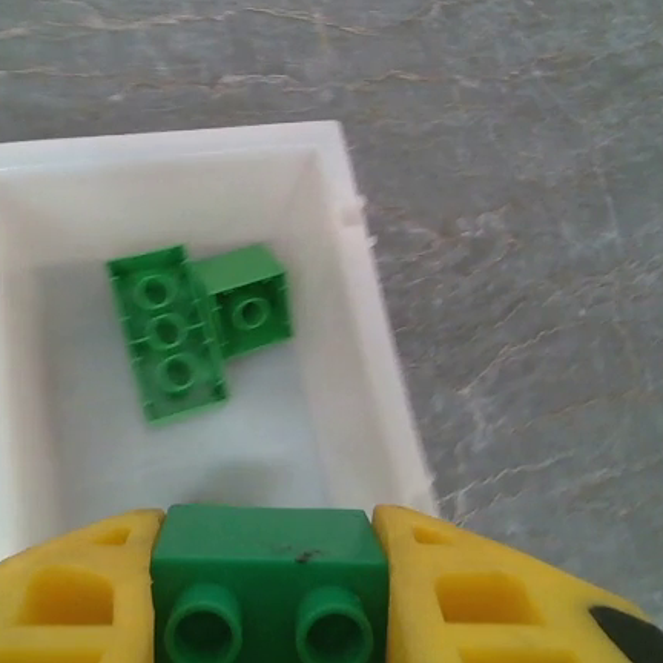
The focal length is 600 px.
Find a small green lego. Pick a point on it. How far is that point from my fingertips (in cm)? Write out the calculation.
Where the fingertips would meet: at (280, 539), depth ≈ 9.3 cm
Small green lego: at (246, 289), depth ≈ 23.2 cm
Ahead = object depth − fingertip depth = 23.2 − 9.3 = 13.9 cm
Right of the fingertips ≈ -1.3 cm
Down from the fingertips ≈ -4.5 cm
Total distance = √(ahead² + right² + down²) = √(13.9² + (-1.3)² + (-4.5)²) = 14.7 cm
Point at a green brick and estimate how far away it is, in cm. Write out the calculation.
Position in the image: (174, 353)
Opposite edges: (148, 253), (189, 412)
Apparent span = √((189 − 148)² + (412 − 253)²) = 164 px
Actual span ≈ 6.2 cm
Depth = focal length × actual span ÷ apparent span = 600 × 6.2 ÷ 164 = 22.7 cm
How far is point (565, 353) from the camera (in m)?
0.28
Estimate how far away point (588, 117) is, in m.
0.32
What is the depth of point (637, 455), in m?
0.27
